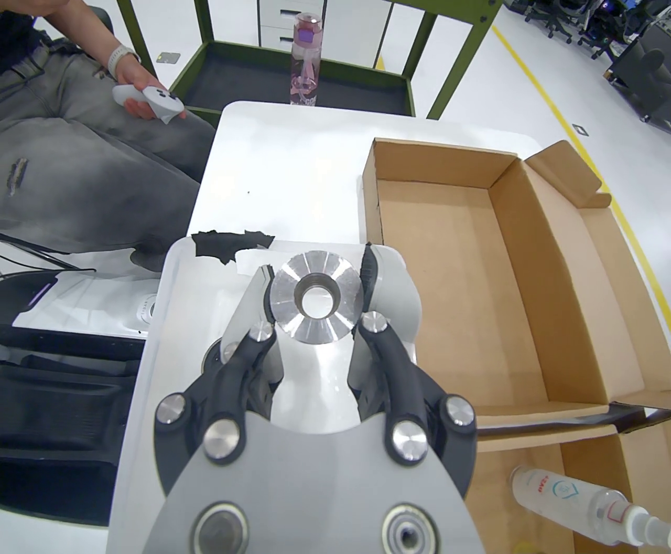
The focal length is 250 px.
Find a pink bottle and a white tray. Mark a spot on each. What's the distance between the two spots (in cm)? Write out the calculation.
Pink bottle: at (306, 56), depth ≈ 59.1 cm
White tray: at (173, 295), depth ≈ 19.8 cm
Difference across the image ≈ 54.3 cm
Depth difference = 59.1 − 19.8 = 39.3 cm
Straight-line distance = √(difference across the image² + depth difference²) = √(54.3² + 39.3²) = 67.0 cm
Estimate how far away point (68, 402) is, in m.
0.46
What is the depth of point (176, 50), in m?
1.46
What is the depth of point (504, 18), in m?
2.47
